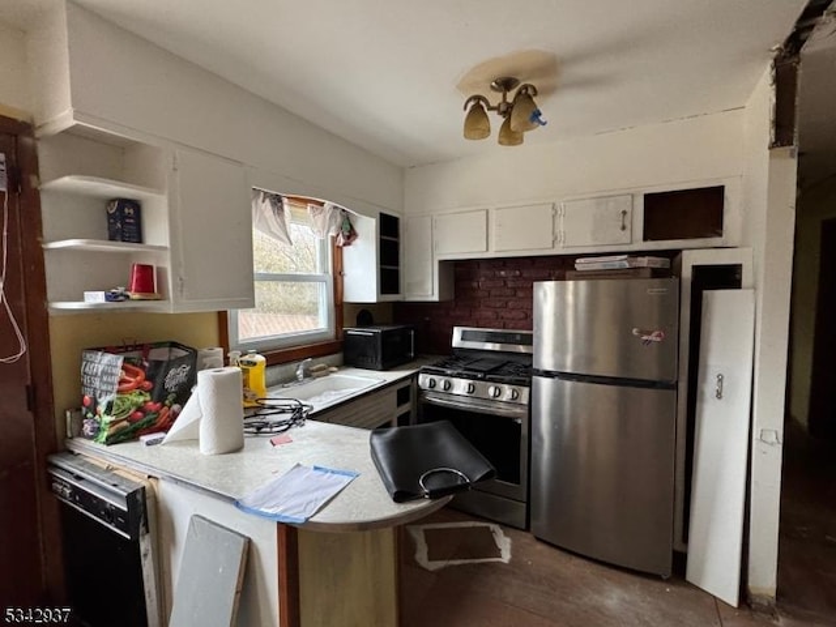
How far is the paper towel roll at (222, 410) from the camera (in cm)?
140.8
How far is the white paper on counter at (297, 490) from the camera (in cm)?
112.8
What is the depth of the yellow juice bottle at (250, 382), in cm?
206.1
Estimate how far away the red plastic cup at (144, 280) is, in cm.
158.7
